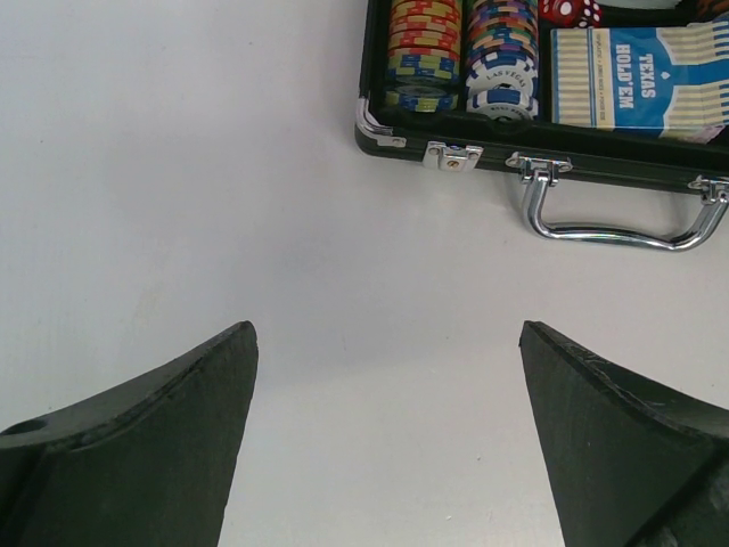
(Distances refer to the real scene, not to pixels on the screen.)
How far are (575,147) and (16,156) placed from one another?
0.295 metres

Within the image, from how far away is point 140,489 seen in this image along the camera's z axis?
8.3 cm

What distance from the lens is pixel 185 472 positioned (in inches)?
3.91

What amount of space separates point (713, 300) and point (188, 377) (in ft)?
0.955

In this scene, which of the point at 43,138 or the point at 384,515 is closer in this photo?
the point at 384,515

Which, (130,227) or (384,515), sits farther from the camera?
(130,227)

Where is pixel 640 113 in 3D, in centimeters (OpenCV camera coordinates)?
(14.9, -8.6, 25.4)

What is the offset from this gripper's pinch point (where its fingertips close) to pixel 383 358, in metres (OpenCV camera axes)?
(0.002, 0.025, 0.102)

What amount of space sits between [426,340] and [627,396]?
0.559 feet

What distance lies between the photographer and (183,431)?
0.323 feet

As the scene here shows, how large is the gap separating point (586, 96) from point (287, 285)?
0.192 m

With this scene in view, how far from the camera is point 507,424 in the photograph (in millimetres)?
246

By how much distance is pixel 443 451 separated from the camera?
241 millimetres

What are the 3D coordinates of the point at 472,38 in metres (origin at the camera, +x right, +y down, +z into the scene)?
(0.058, -0.127, 0.260)

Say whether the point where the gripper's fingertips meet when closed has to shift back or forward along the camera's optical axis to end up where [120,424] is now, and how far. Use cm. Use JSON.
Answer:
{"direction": "back", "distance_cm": 7.1}

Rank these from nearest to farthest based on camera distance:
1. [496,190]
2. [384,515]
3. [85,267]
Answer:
[384,515] → [85,267] → [496,190]

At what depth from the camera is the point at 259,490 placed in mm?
232

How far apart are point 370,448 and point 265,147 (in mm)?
170

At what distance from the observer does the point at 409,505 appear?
0.234m

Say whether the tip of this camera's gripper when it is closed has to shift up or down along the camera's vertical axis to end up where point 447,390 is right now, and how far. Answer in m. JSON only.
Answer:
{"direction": "down", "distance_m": 0.042}

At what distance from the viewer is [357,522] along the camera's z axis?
0.231 metres

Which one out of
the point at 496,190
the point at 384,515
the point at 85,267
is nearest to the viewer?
the point at 384,515

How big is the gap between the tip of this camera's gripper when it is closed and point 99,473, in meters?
0.090

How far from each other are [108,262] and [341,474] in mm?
158

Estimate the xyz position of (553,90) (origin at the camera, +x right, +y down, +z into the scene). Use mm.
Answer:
(104, -101, 264)

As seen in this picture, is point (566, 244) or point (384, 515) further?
point (566, 244)

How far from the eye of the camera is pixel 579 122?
0.258m
